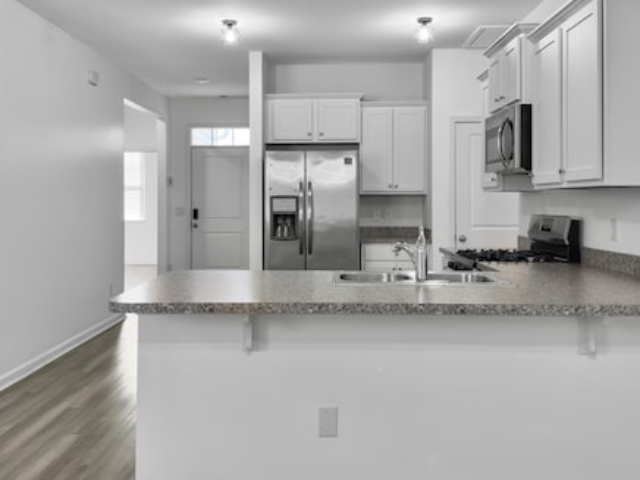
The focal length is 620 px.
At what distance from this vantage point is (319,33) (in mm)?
5101

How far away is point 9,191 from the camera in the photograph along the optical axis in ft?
13.7

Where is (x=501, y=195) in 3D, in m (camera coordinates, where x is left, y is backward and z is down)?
(-1.64, -5.64, -0.40)

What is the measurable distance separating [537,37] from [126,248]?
393 inches

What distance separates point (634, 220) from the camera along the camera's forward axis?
3.07 metres

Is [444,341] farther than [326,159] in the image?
No

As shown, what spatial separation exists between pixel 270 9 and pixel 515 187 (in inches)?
85.9

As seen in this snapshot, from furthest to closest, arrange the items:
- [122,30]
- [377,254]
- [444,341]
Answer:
1. [377,254]
2. [122,30]
3. [444,341]

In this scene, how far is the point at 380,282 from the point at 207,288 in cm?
79

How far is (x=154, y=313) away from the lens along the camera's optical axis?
2.26 meters

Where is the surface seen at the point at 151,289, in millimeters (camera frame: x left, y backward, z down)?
(681, -2505, 200)

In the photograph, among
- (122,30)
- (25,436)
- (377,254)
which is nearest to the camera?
(25,436)

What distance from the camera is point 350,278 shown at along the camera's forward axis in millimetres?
3060

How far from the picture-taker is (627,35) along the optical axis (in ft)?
8.66

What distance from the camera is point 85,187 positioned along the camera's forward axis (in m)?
5.48

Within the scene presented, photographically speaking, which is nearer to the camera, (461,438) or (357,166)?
(461,438)

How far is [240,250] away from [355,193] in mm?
3447

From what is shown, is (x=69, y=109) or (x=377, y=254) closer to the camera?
(x=69, y=109)

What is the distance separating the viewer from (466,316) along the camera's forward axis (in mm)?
2457

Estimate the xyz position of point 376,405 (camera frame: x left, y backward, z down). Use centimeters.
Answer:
(-22, -249, 65)

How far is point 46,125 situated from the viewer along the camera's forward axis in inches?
183

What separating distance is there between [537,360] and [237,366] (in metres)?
1.18

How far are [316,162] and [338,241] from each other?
2.46 ft
